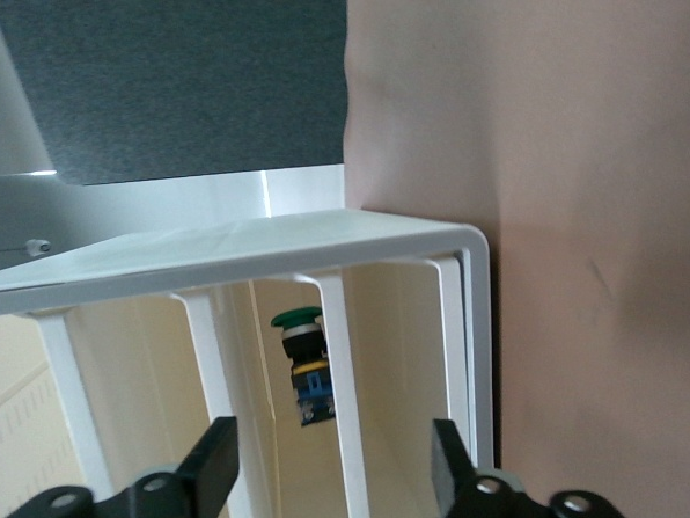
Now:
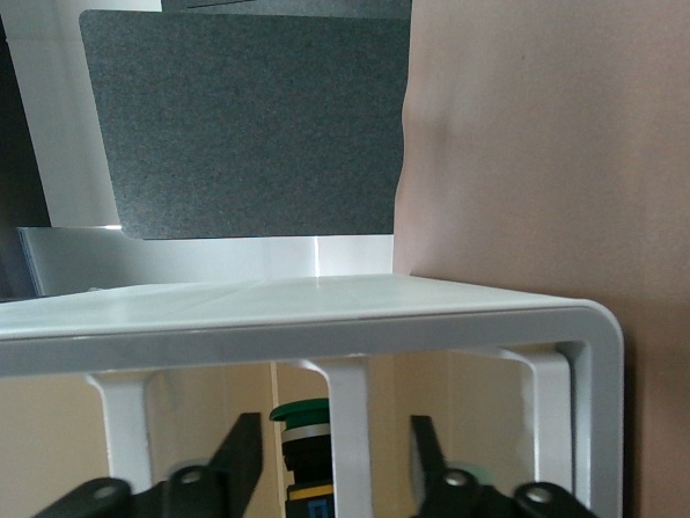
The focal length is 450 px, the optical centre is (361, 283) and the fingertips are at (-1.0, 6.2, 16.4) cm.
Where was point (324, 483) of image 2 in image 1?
[316, 360]
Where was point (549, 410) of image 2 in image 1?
[450, 293]
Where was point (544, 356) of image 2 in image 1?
[446, 260]
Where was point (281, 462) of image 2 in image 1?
[283, 353]
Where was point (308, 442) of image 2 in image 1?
[300, 337]
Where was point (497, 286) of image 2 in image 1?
[421, 217]
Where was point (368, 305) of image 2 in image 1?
[337, 237]
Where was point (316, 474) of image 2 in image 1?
[309, 356]
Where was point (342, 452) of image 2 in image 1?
[332, 334]
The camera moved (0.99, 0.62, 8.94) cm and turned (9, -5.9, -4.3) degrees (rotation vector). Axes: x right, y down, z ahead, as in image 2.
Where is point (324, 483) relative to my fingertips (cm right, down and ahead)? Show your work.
Match in image 1: (316, 360)
Lens distortion: small
Without the rotation = (316, 360) rotated by (-9, 5.9, 4.3) degrees = (353, 433)
Disparity in y = 433 - 483 = -50 px
Pixels from centre = 433 - 283 = 150 px
Depth = (focal length × move down - pixels from centre × move ahead) / disparity = (450 × 0.62 - 150 × 8.94) / (-50) = (279 - 1341) / (-50) = -1062 / (-50) = 21.2 cm
Right of the camera = (x - centre x) × depth / focal length = (324 - 361) × 21.2 / 450 = -1.7 cm
Down from the camera = (y - centre y) × depth / focal length = (483 - 283) × 21.2 / 450 = 9.4 cm
From the fingertips = (right, down, depth) - fingertips = (-1.7, 9.4, 21.2) - (-1.0, 6.2, 16.4) = (-0.7, 3.2, 4.8) cm
Would the fingertips close on that exact spot? no
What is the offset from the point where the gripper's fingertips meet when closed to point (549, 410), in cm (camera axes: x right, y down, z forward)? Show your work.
Match in image 1: (450, 293)
Lens distortion: small
Without the rotation = (450, 293) rotated by (-9, 5.9, 4.3) degrees = (498, 375)
Disparity in x = 498 - 549 = -51 px
Pixels from centre = 498 - 361 = 137 px
Depth = (focal length × move right - pixels from centre × move ahead) / disparity = (450 × 0.99 - 137 × 8.94) / (-51) = (445.5 - 1224.78) / (-51) = -779.28 / (-51) = 15.3 cm
Right of the camera = (x - centre x) × depth / focal length = (549 - 361) × 15.3 / 450 = 6.4 cm
Down from the camera = (y - centre y) × depth / focal length = (410 - 283) × 15.3 / 450 = 4.3 cm
From the fingertips = (right, down, depth) - fingertips = (6.4, 4.3, 15.3) - (-1.0, 6.2, 16.4) = (7.4, -1.9, -1.1) cm
Would the fingertips close on that exact spot? no
